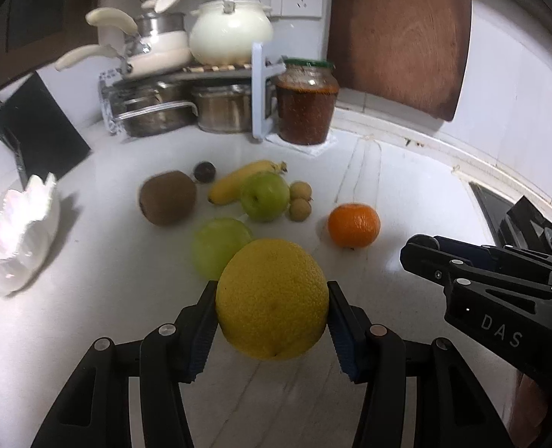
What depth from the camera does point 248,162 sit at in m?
0.328

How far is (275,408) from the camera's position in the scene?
0.366ft

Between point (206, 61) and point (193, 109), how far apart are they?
0.098m

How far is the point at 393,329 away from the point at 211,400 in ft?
0.465

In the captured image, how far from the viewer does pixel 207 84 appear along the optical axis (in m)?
0.342

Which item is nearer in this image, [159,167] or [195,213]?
[195,213]

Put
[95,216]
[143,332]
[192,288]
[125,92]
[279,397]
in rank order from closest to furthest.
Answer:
[279,397] < [143,332] < [192,288] < [95,216] < [125,92]

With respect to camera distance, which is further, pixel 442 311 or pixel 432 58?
pixel 432 58

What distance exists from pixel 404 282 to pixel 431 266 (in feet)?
0.264

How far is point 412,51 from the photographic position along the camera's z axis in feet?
0.907

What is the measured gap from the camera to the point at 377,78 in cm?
34.2

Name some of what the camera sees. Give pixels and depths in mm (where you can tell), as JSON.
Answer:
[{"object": "counter", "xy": [408, 181], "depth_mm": 316}, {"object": "big yellow fruit", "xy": [272, 299], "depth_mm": 87}, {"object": "white bowl", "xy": [13, 234]}]

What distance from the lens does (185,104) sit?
376mm

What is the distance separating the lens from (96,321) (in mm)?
139

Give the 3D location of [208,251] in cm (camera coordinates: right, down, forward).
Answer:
(-4.7, 1.9, 15.8)

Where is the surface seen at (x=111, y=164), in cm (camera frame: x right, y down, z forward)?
(-29.6, -10.9, 33.4)

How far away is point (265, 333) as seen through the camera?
8.2 centimetres

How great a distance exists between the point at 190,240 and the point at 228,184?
0.073m
